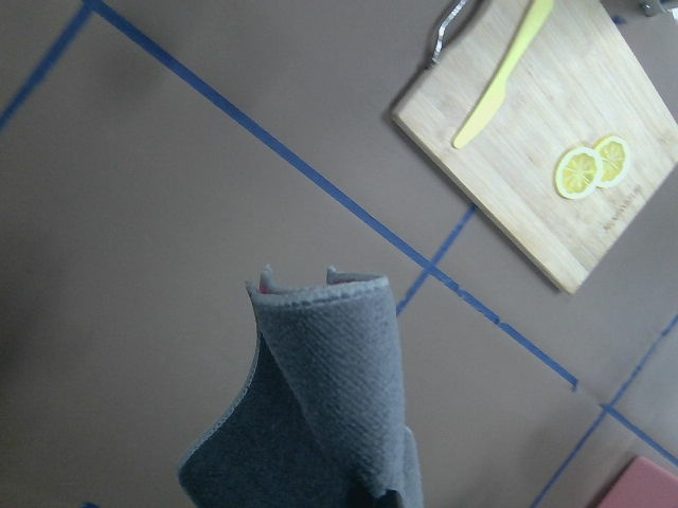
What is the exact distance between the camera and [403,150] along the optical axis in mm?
499

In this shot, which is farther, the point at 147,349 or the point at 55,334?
the point at 147,349

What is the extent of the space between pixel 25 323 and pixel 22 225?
0.282 feet

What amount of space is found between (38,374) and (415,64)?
0.45 meters

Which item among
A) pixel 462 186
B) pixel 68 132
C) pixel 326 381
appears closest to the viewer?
pixel 326 381

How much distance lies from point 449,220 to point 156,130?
30.9 centimetres

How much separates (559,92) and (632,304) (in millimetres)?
324

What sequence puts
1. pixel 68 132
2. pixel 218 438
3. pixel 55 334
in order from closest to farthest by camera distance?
pixel 218 438 → pixel 68 132 → pixel 55 334

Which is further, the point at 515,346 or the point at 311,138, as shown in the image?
the point at 515,346

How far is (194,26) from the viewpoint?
40.9 cm

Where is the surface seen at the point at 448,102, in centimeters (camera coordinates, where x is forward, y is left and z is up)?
(48.6, -10.8, 15.3)

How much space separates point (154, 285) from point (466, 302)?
13.47 inches

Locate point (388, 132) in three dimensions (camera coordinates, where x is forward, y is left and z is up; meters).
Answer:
(0.489, -0.048, 0.123)

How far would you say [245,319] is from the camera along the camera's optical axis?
490 millimetres

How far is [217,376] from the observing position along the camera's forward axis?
1.627 ft

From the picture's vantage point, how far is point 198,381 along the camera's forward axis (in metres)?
0.49

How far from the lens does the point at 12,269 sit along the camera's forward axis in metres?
0.41

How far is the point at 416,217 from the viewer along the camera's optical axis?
0.52 meters

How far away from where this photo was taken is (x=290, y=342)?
130 millimetres

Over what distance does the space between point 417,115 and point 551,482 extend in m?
0.57

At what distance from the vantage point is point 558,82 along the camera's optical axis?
52.2 centimetres

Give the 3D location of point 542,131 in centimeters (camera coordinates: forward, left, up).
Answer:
(53.2, -22.0, 13.5)

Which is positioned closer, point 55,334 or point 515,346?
point 55,334
